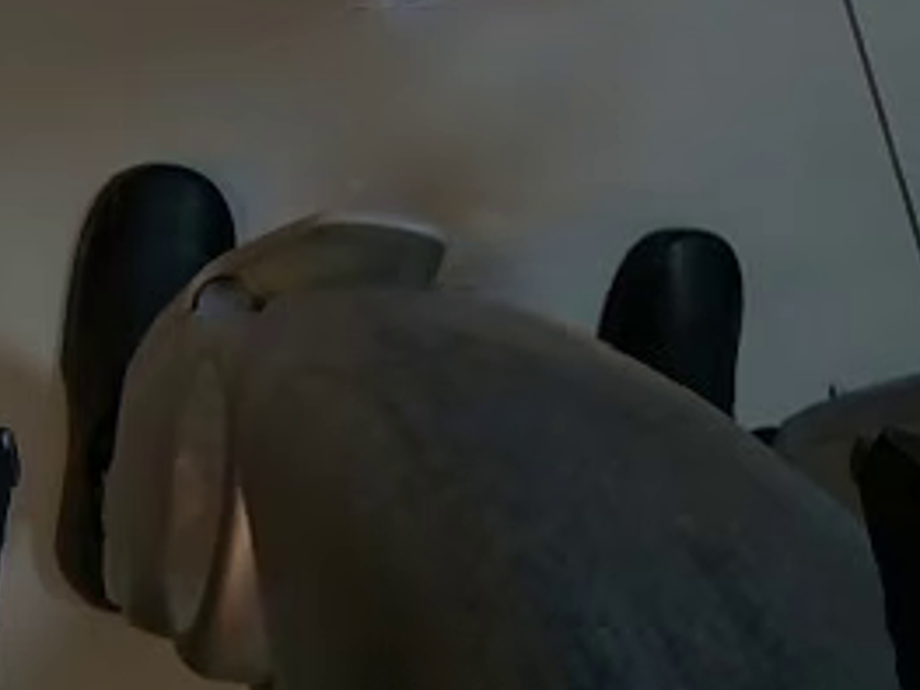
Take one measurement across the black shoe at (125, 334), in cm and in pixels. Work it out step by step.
Physical size: about 17.0 cm
Endpoints: (56, 545), (180, 169)
Apparent size = sqrt((180 - 56)^2 + (545 - 169)^2) = 396 px
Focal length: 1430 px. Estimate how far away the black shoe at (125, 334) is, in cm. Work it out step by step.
Depth = focal length * physical size / apparent size = 1430 * 17.0 / 396 = 61.4 cm
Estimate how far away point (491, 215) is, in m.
0.641
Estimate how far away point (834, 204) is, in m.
0.686
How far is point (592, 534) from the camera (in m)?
0.147
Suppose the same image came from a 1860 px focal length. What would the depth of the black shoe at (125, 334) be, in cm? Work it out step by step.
Depth = focal length * physical size / apparent size = 1860 * 17.0 / 396 = 79.8 cm
